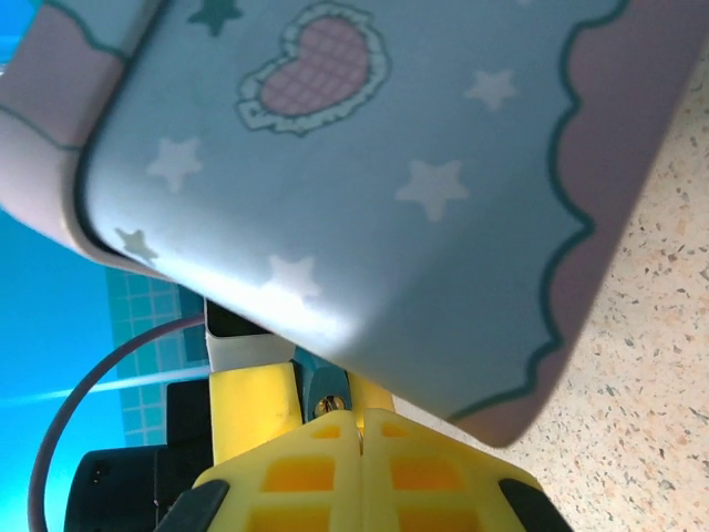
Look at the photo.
Checking: how far is the surface at (525,413) from the surface at (347,396), in cm? Reply in plain English. Answer: Roughly 6.3 cm in a straight line.
Out of the surface at (347,396) and the surface at (614,369), which one is the farther away? Reply in plain English. Answer: The surface at (614,369) is deeper.
the surface at (74,280) vs the surface at (525,413), which is further away
Reply in plain English. Answer: Probably the surface at (74,280).
